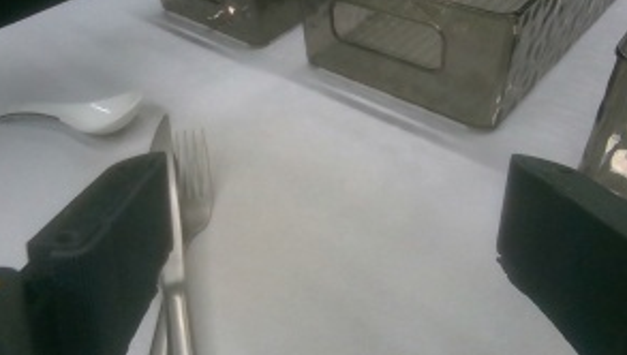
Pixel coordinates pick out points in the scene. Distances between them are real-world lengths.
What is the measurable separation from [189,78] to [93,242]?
31.1 centimetres

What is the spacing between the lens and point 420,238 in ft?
0.765

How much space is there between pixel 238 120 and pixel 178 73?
3.49 inches

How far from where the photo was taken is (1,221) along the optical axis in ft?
0.879

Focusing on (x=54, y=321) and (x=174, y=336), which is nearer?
(x=54, y=321)

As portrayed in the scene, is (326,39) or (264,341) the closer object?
(264,341)

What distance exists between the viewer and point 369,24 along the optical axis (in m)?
0.284

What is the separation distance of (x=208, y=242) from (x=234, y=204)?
2.8cm

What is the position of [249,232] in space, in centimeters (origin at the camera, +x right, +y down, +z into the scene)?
(-3.4, 2.8, 24.6)

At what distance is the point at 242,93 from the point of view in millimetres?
336

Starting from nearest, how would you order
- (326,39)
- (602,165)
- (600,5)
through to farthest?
1. (602,165)
2. (326,39)
3. (600,5)

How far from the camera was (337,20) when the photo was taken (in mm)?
302

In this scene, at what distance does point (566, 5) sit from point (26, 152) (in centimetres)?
36.2

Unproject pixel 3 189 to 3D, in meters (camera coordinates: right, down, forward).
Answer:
(-0.198, 0.008, 0.288)

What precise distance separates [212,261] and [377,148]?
0.383 feet

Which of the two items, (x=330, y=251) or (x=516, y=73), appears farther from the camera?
(x=516, y=73)

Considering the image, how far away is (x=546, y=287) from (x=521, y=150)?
0.648 ft

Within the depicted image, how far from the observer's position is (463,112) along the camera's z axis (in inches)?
10.95

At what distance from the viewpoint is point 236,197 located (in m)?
0.264

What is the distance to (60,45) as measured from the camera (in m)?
0.419

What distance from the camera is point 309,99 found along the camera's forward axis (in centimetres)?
32.2

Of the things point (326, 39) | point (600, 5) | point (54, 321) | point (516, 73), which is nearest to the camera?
point (54, 321)

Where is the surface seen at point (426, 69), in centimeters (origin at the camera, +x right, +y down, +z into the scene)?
(6.7, -6.4, 27.6)
